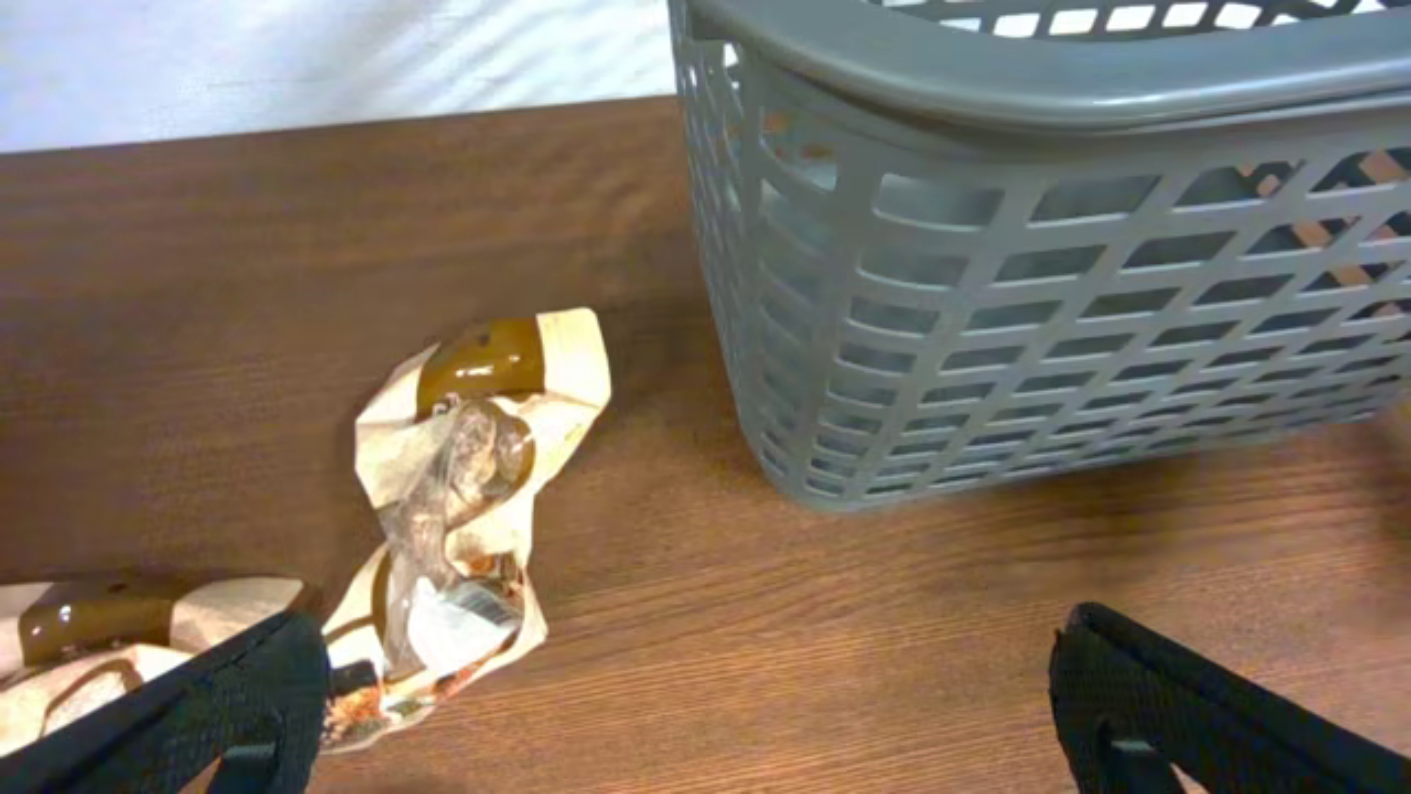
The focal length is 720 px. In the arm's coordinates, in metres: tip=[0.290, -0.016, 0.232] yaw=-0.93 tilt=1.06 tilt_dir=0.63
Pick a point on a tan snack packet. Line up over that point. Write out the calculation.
Tan snack packet: pixel (477, 417)
Where the gripper would land: below the picture
Error right in the picture ≈ -0.102 m
Error up in the picture ≈ 0.154 m
Picture right, in the arm's axes = (cos(yaw), sin(yaw)) = (cos(-0.93), sin(-0.93)) = (0.598, -0.802)
Picture up, in the arm's axes = (-sin(yaw), cos(yaw)) = (0.802, 0.598)
Move = error right × picture right + error up × picture up = -0.102 × (0.598, -0.802) + 0.154 × (0.802, 0.598) = (0.063, 0.174) m
New position = tip + move = (0.290, -0.016) + (0.063, 0.174) = (0.353, 0.158) m
Length of the move = √(0.063² + 0.174²) = 0.185 m
Lined up to begin with (within 0.02 m)? 0.185 ≥ 0.02, so no
